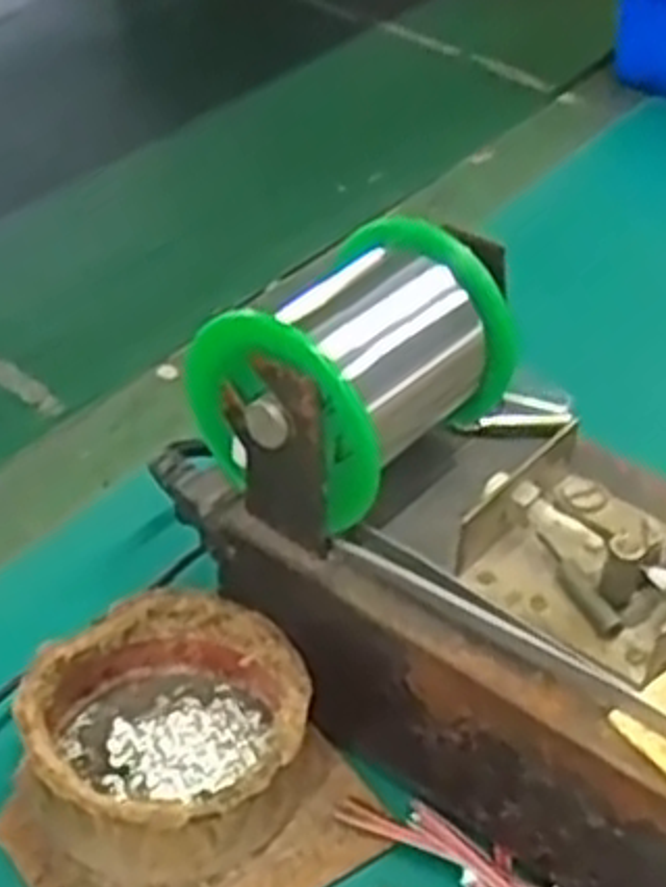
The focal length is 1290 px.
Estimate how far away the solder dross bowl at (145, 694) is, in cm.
39.2
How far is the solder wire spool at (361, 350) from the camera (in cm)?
38.7
